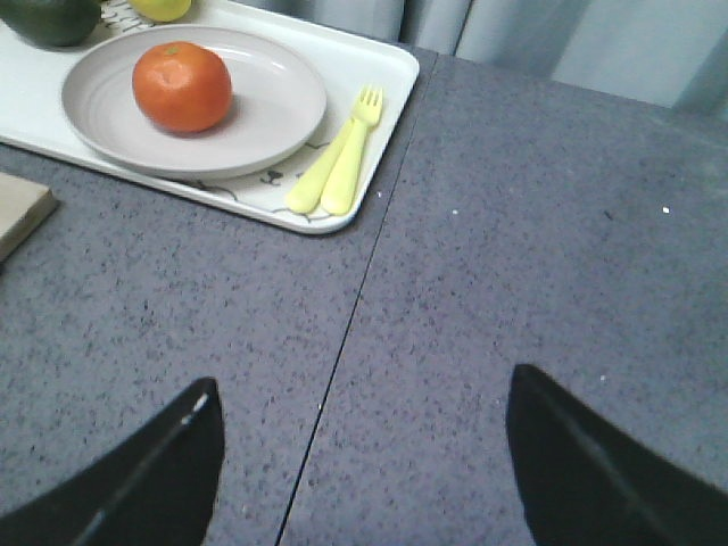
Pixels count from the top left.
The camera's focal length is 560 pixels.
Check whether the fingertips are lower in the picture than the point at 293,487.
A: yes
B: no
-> B
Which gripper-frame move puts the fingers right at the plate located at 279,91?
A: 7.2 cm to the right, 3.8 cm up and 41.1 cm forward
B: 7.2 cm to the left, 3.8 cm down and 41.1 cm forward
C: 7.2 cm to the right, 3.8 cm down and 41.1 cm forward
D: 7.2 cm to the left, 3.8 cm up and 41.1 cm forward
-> D
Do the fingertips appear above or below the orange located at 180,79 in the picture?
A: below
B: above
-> A
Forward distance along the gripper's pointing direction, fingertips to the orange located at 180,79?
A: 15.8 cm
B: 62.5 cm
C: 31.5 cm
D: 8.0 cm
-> C
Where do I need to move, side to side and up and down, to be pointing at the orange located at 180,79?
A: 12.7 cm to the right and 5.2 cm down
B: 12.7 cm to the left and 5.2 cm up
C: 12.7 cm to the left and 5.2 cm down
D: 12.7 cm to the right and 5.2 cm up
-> B
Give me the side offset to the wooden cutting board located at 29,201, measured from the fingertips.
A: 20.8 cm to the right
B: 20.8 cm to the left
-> B
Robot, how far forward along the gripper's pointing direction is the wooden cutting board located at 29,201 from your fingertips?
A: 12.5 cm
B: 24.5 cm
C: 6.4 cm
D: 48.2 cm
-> B
